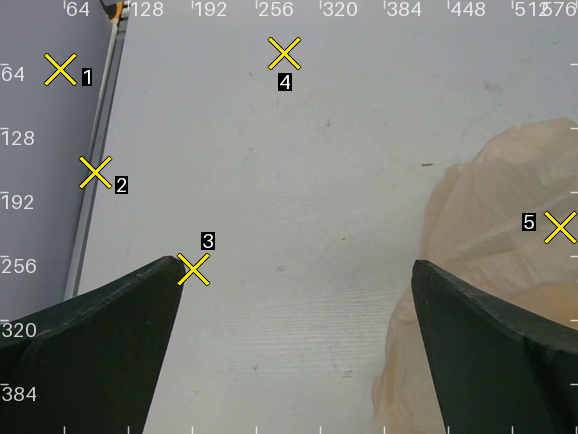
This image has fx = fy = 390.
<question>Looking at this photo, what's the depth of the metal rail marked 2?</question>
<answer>536 millimeters.</answer>
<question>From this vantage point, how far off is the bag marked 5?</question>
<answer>186 millimeters.</answer>
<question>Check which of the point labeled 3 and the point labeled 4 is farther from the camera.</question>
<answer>The point labeled 4.</answer>
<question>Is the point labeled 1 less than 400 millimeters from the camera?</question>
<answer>Nope.</answer>
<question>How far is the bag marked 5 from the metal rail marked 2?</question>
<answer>531 millimeters.</answer>
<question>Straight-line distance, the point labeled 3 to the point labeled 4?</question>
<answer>306 millimeters.</answer>
